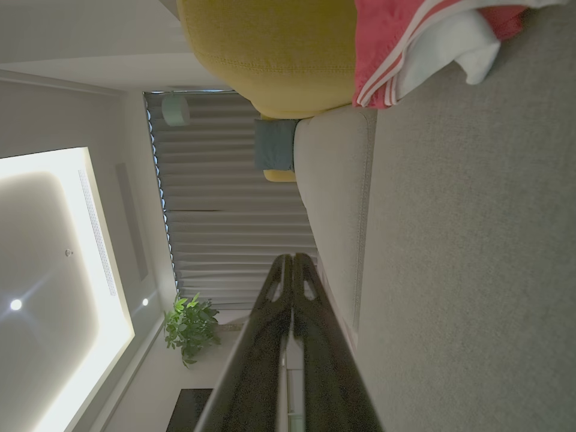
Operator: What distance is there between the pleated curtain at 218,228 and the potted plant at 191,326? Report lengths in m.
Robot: 1.33 m.
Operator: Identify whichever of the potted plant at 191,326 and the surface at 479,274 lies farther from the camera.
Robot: The potted plant at 191,326.
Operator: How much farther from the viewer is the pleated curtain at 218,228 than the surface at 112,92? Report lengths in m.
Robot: 0.69 m.
